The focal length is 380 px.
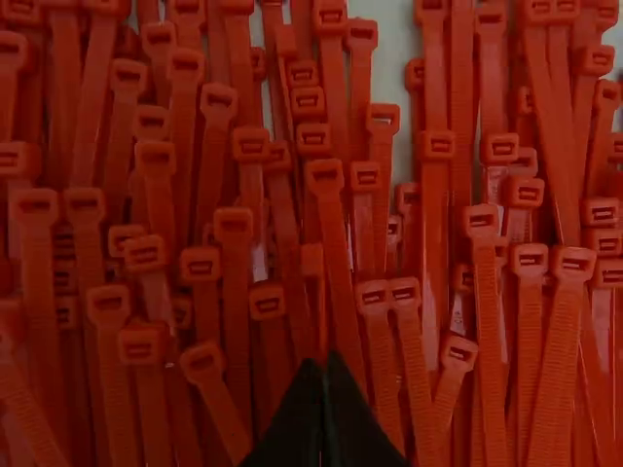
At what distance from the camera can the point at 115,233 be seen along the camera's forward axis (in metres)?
0.090

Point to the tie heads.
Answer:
[321, 179]

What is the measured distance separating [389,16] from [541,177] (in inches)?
2.56

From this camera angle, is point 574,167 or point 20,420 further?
point 574,167

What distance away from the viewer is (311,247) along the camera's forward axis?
0.319ft

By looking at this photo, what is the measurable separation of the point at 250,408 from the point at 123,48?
0.099m

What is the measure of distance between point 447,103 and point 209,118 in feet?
0.217

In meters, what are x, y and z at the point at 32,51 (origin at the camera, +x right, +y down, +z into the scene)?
(-0.071, -0.046, 0.093)

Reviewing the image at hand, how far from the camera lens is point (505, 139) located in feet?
0.335

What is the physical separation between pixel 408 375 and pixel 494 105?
0.079 meters

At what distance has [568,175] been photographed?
4.23 inches

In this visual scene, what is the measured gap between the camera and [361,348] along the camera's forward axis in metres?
0.099

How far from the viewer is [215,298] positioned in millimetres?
93

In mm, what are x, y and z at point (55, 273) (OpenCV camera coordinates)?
(-63, 9, 90)

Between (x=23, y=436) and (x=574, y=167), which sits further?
(x=574, y=167)

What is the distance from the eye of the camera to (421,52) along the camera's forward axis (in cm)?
11.2

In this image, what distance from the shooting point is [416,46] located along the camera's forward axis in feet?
0.367
